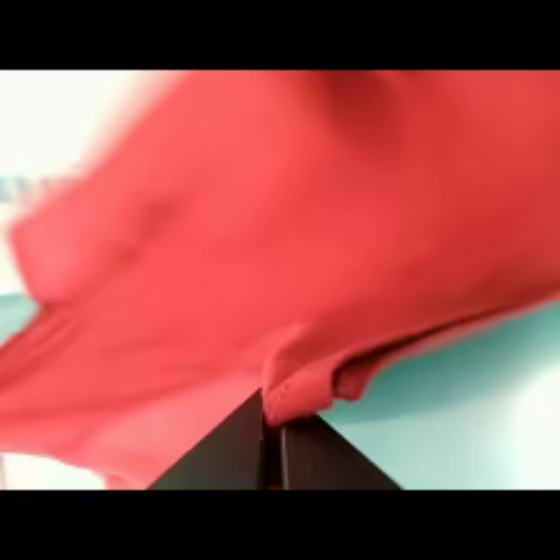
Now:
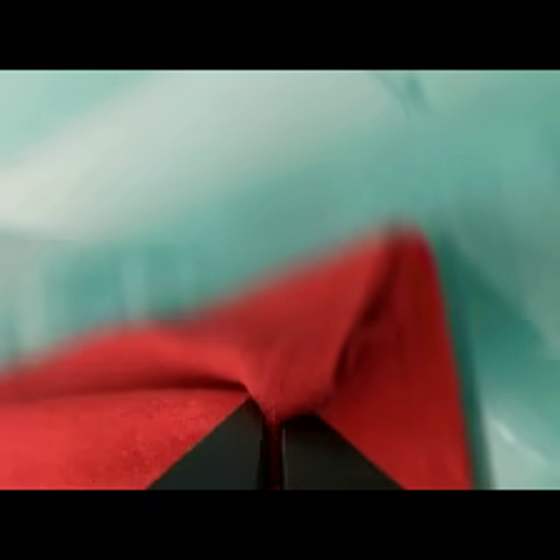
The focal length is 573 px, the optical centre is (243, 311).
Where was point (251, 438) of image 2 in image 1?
on the gripper
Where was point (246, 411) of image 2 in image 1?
on the gripper
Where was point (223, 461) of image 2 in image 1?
on the gripper
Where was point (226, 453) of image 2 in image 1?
on the gripper
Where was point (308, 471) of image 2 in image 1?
on the gripper
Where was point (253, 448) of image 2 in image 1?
on the gripper
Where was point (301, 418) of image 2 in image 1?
on the gripper
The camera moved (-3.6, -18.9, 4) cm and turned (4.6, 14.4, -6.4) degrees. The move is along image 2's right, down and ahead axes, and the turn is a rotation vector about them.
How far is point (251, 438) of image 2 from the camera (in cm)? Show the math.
Match in image 1: it moves with the camera, so can't triangulate
Depth ~ 15.4 cm
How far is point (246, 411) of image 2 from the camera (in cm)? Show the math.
Match in image 1: it moves with the camera, so can't triangulate
Depth ~ 17.3 cm
